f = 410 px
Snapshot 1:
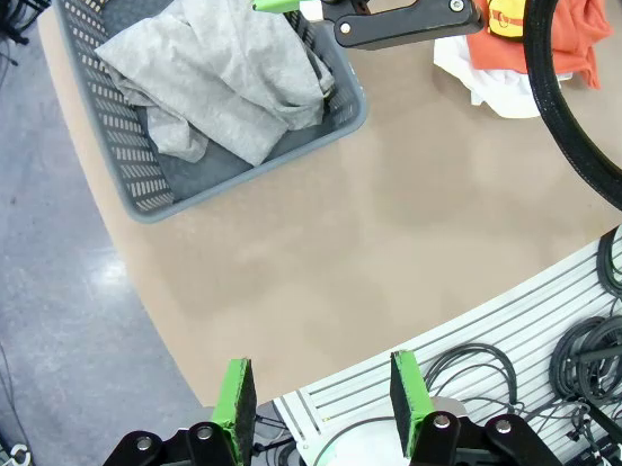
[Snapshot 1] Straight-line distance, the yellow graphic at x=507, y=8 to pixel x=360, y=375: 57.8 cm.
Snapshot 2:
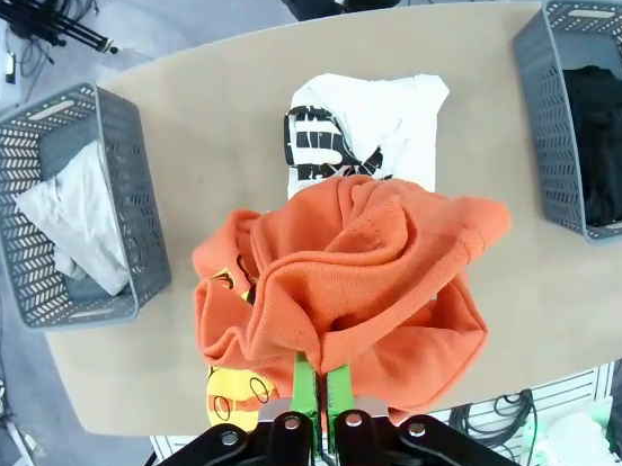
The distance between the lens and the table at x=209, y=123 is 54.0 cm.
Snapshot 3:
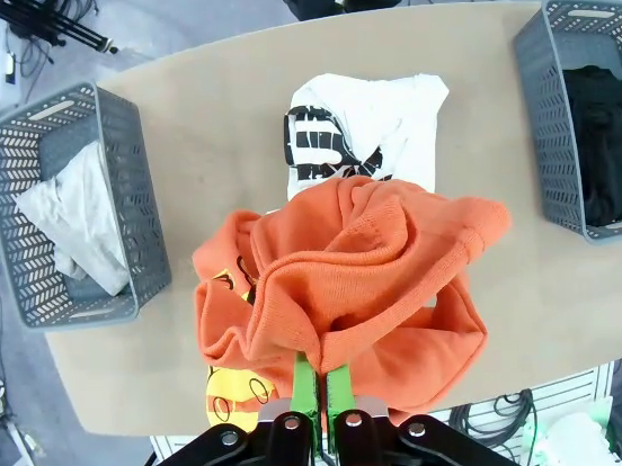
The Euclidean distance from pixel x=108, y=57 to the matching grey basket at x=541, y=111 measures 155.8 cm.
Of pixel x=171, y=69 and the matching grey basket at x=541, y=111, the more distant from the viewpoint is pixel x=171, y=69.
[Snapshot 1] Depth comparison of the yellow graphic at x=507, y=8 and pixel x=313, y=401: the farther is pixel x=313, y=401.
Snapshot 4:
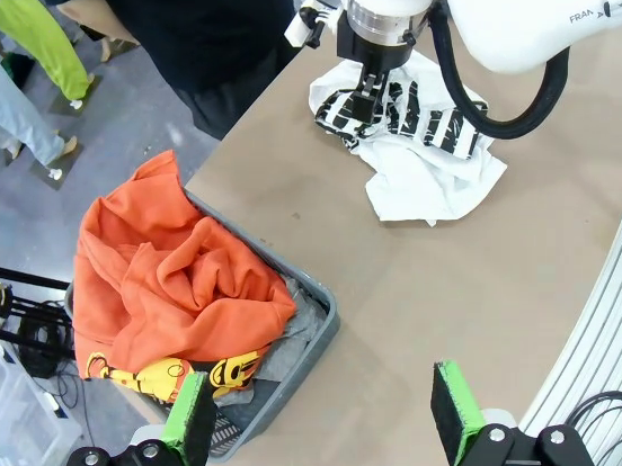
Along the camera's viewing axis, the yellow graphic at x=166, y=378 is 39.2 cm out.
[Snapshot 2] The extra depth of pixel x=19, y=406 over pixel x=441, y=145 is 117.8 cm.
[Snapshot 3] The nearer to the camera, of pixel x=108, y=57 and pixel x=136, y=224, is pixel x=136, y=224.
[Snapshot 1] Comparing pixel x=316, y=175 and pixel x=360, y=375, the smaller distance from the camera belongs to pixel x=316, y=175.
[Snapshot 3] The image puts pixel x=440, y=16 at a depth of 49.4 cm.
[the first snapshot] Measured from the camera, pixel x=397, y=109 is 45.1 cm away.
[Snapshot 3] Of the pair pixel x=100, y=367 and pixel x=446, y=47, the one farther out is pixel x=100, y=367.
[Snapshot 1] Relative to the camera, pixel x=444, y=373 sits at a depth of 65.0 cm.
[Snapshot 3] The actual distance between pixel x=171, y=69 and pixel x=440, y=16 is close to 38.6 cm.
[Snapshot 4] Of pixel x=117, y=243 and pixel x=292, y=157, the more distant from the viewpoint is pixel x=292, y=157.
